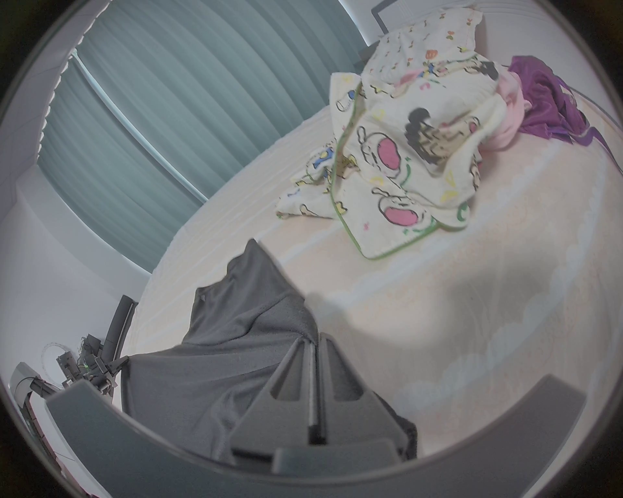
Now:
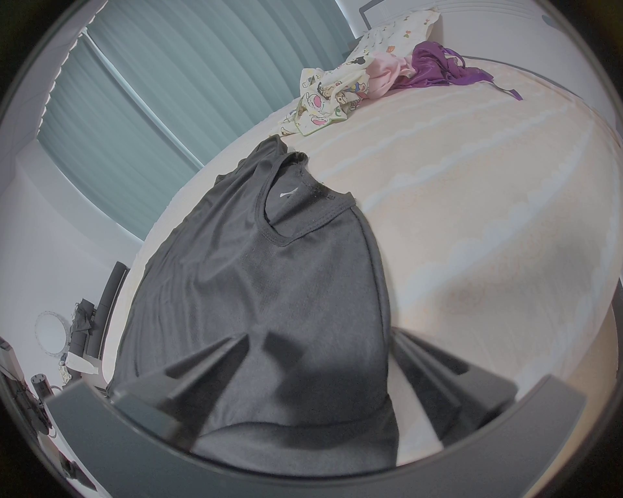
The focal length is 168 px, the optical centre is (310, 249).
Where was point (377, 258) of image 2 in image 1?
out of view
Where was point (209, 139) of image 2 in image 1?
[211, 170]
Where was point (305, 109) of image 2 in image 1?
[352, 165]
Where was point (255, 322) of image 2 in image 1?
out of view
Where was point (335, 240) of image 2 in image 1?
out of view
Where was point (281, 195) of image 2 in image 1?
out of view
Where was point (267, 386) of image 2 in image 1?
out of view
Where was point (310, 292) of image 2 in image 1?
out of view
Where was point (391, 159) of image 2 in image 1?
out of view
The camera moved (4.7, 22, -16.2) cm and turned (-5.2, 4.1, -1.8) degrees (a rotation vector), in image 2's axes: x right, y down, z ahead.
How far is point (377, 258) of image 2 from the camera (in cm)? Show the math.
Same point in image 1: out of view, so can't triangulate
Depth: about 9.6 cm
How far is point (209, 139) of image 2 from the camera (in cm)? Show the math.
Same point in image 1: (211, 170)
Lens distortion: too large to triangulate
Depth: about 122.4 cm
